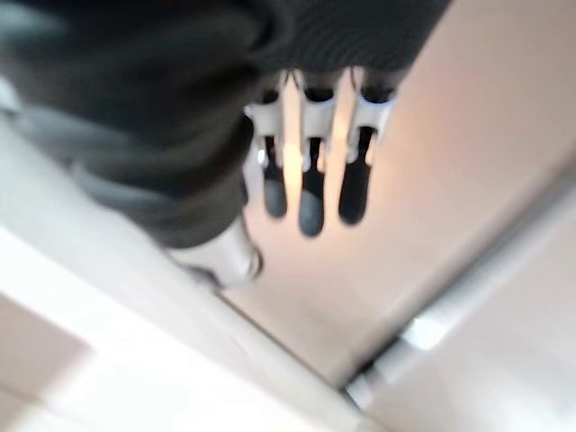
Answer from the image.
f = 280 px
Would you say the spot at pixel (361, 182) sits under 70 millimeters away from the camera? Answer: no
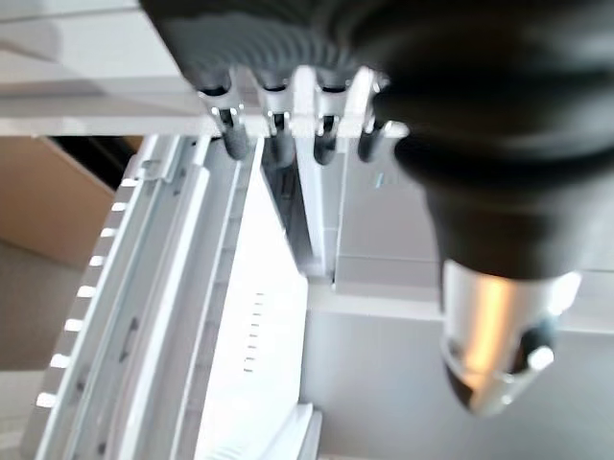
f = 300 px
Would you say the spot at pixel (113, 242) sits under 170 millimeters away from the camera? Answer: no
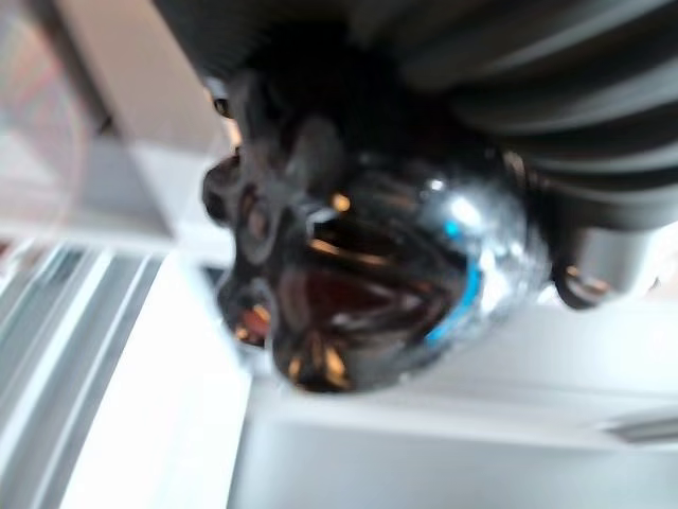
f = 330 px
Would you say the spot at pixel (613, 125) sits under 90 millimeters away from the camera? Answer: yes
